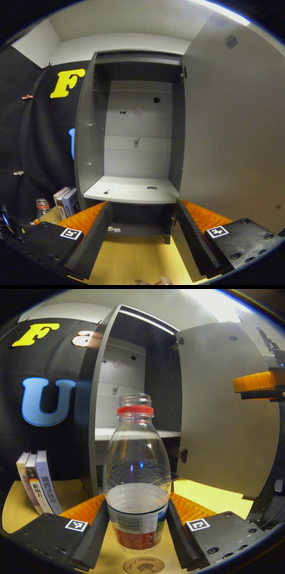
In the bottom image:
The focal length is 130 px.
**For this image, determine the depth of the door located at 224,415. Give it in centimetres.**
I'd estimate 35.1 centimetres.

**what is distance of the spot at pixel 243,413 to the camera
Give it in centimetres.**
Somewhere near 29.6 centimetres.

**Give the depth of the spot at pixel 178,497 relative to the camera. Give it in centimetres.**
Looks like 11.7 centimetres.

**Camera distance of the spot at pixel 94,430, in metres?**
Estimated at 0.256 metres.

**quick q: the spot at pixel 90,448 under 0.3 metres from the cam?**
yes

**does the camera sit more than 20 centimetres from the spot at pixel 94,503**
no

